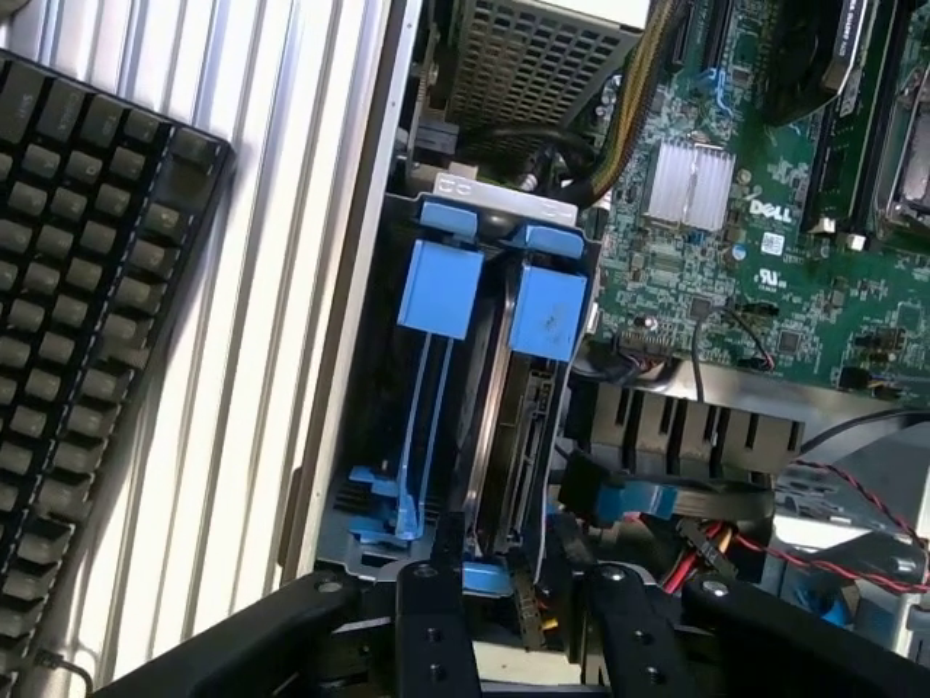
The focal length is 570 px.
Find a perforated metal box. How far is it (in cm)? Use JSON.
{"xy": [534, 58], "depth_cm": 19.2}
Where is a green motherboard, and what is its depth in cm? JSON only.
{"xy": [834, 301], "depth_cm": 33.3}
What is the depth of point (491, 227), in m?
0.180
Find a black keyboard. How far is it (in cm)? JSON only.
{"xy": [111, 188], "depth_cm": 27.4}
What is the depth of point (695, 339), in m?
0.301
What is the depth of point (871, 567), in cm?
20.2
